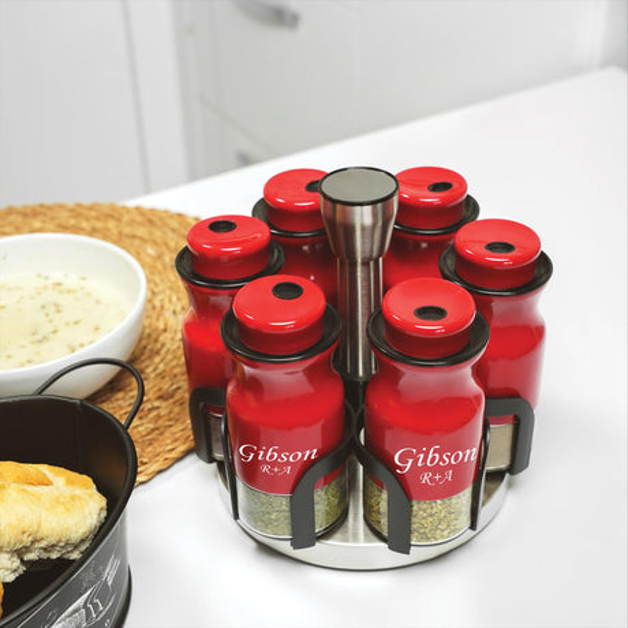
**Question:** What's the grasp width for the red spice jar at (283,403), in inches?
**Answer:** ~1.9 inches

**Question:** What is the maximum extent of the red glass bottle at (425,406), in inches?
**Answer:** ~4.3 inches

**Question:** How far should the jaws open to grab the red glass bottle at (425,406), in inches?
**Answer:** ~1.9 inches

